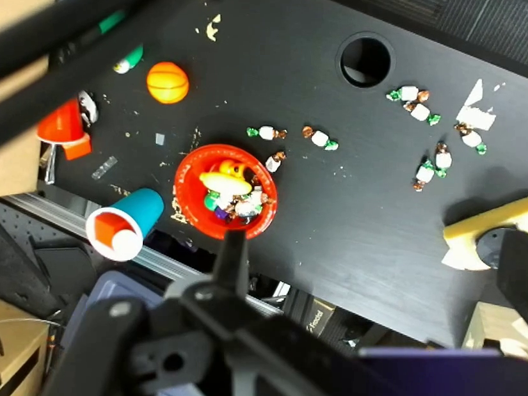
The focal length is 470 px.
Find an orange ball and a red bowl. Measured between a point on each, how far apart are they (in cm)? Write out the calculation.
Orange ball: at (168, 82), depth ≈ 72.2 cm
Red bowl: at (191, 209), depth ≈ 79.4 cm
Offset in the image plane ≈ 19.8 cm
Depth offset = 79.4 - 72.2 = 7.2 cm
Straight-line distance = √(offset in the image plane² + depth offset²) = √(19.8² + 7.2²) = 21.1 cm
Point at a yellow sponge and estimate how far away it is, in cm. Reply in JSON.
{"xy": [495, 220], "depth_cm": 71.3}
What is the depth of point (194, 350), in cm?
11.3
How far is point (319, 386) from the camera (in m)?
0.079
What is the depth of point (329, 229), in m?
0.822
